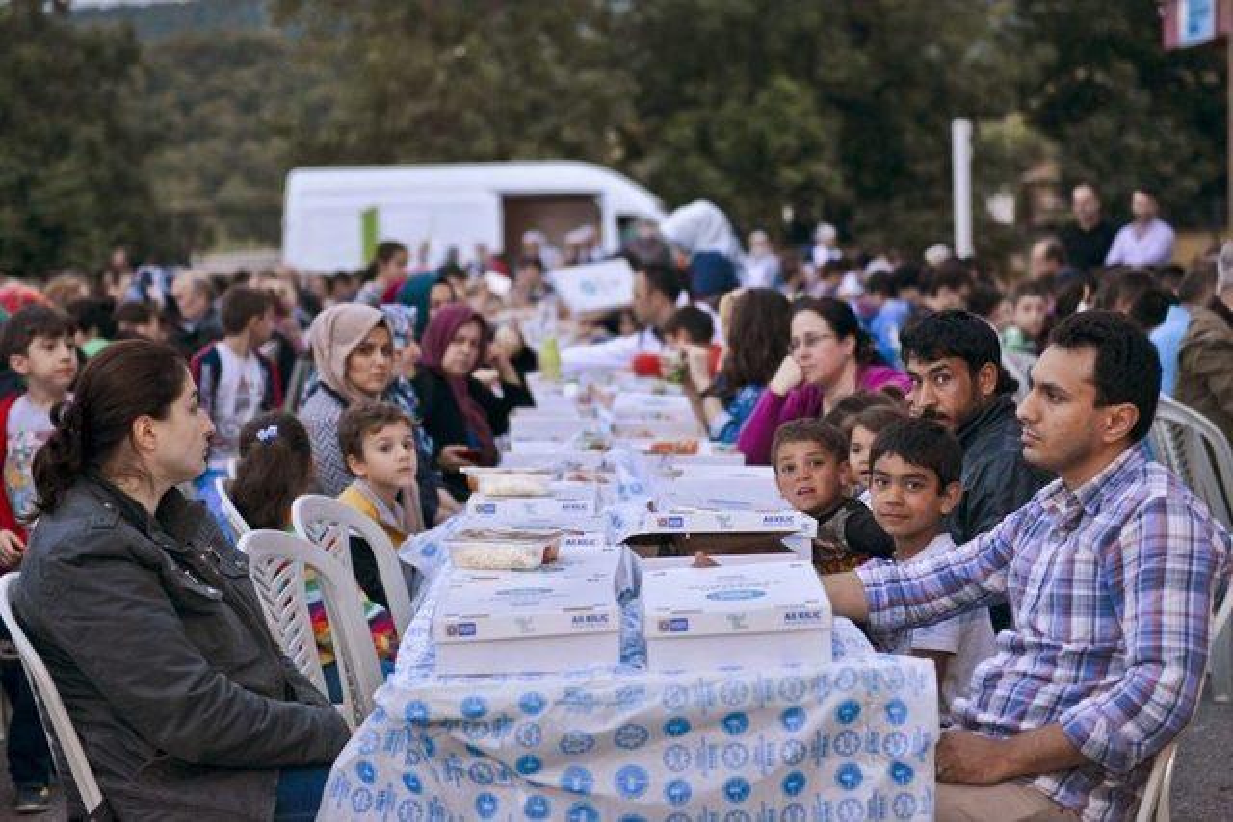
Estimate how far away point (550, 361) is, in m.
11.055
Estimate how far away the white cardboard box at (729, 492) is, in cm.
519.1
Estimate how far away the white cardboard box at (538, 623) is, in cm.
366.0
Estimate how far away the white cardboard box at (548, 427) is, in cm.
800.8
